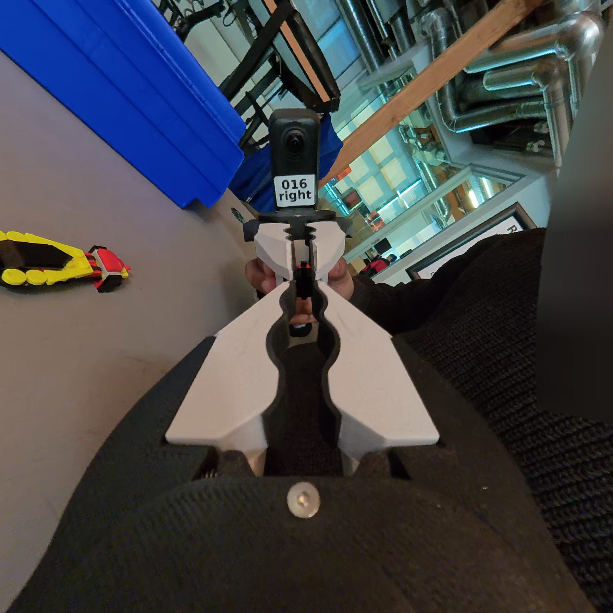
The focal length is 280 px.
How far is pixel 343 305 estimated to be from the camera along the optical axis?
4.45 inches

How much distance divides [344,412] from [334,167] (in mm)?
2851

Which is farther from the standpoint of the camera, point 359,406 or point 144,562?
point 359,406

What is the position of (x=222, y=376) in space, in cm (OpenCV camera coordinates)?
(-2.4, 2.0, 8.0)

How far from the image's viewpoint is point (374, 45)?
4.800m

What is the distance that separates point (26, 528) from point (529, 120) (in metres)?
4.346

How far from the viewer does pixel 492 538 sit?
45 mm

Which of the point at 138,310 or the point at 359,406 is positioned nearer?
the point at 359,406

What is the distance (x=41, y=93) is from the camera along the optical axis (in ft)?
0.815

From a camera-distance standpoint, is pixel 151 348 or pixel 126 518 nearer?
pixel 126 518

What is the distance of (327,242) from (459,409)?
0.127 metres

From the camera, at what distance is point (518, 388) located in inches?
6.65

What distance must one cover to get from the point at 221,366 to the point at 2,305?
0.435ft

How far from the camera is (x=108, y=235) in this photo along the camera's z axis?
21.5 centimetres

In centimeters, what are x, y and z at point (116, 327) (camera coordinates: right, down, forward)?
(-12.1, 1.3, 17.7)

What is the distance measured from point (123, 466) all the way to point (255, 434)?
0.028 metres

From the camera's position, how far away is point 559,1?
180.9 centimetres

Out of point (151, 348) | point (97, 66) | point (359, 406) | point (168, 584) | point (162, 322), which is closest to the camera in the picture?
point (168, 584)

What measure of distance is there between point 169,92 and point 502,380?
0.363 meters

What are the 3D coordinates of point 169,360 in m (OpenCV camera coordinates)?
(-0.097, 0.039, 0.195)

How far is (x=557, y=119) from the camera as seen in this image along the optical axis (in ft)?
6.851

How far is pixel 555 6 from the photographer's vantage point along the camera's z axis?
1.850 m

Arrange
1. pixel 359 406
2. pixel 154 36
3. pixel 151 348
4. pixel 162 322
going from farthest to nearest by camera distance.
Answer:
pixel 154 36, pixel 162 322, pixel 151 348, pixel 359 406
